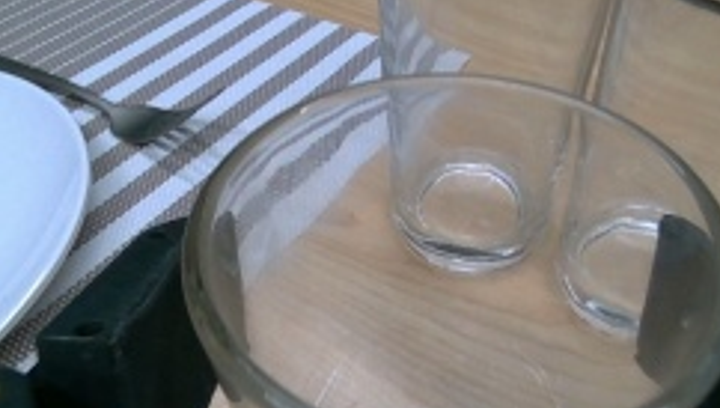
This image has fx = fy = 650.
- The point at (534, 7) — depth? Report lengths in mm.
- 142 millimetres.
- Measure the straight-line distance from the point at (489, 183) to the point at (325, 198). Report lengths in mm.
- 33 millimetres.
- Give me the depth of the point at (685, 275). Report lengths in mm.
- 83 millimetres.
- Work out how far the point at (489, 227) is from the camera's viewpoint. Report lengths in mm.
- 129 millimetres.
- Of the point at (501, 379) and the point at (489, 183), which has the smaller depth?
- The point at (489, 183).
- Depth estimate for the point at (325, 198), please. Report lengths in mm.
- 111 millimetres.
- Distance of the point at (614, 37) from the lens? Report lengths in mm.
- 140 millimetres.
